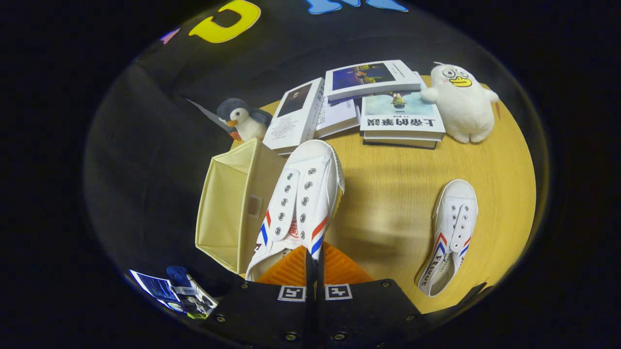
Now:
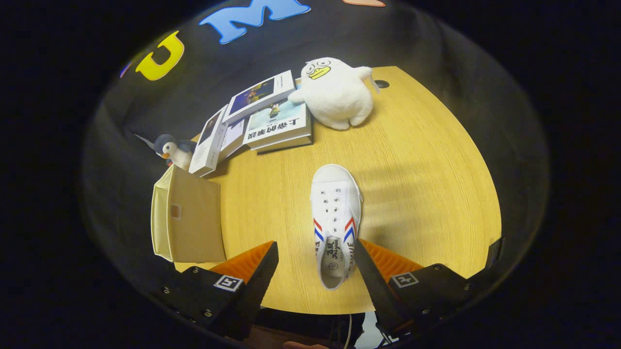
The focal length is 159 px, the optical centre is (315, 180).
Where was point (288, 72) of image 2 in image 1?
[400, 62]
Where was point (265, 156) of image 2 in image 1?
[374, 148]
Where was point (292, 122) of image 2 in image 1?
[428, 122]
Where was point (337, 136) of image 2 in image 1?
[457, 148]
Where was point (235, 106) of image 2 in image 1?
[338, 82]
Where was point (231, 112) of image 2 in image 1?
[334, 88]
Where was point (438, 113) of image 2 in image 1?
[516, 148]
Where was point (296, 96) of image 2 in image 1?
[430, 95]
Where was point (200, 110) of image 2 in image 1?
[273, 79]
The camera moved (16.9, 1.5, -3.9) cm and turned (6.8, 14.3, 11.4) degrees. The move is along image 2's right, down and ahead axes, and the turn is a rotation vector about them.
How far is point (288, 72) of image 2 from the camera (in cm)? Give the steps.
Same point in image 1: (400, 62)
Lens distortion: too large to triangulate
Depth ≈ 39.7 cm
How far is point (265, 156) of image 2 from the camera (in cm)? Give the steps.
Same point in image 1: (374, 148)
Lens distortion: too large to triangulate
Depth ≈ 40.2 cm
